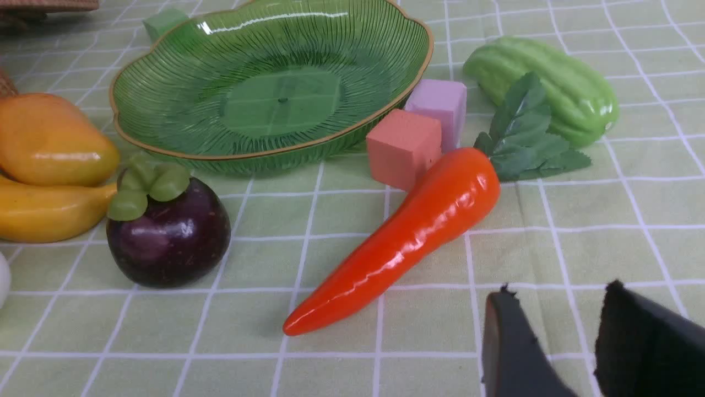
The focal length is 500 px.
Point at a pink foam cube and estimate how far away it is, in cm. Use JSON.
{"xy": [405, 135], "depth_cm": 30.5}
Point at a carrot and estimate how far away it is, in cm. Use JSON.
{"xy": [518, 153], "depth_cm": 29.2}
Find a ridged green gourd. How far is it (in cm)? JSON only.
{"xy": [581, 97], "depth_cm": 30.3}
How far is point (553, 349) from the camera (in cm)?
23.2
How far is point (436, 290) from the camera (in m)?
0.26
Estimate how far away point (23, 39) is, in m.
0.60
